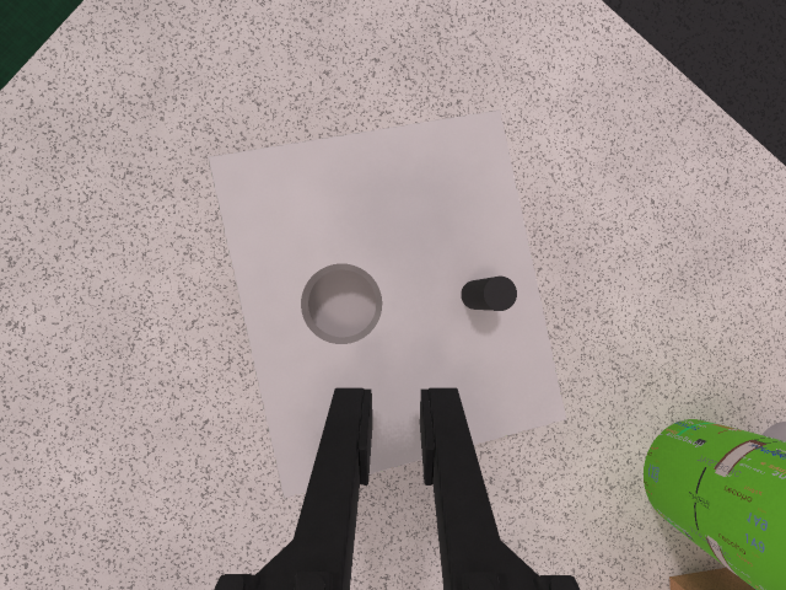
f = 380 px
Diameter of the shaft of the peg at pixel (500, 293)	0.015 m
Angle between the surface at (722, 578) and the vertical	0°
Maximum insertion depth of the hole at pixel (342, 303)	0.037 m
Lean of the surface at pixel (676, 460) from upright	4°
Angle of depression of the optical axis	83°
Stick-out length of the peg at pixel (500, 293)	0.031 m
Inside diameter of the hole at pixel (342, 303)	0.039 m
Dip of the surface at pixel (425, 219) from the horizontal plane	0°
